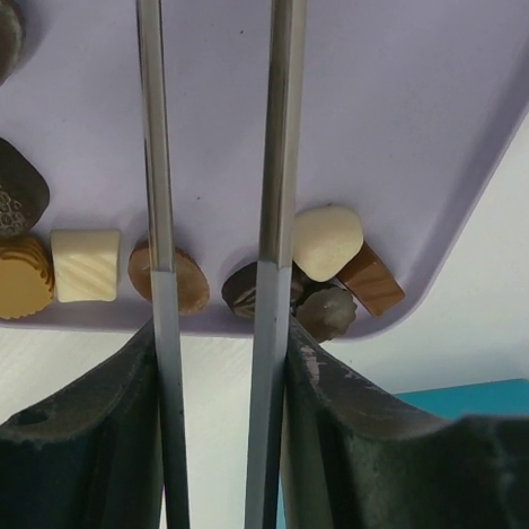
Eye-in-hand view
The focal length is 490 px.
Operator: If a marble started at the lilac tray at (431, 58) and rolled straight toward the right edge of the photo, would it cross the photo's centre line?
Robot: No.
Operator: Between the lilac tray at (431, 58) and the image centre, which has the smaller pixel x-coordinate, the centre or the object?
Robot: The centre.
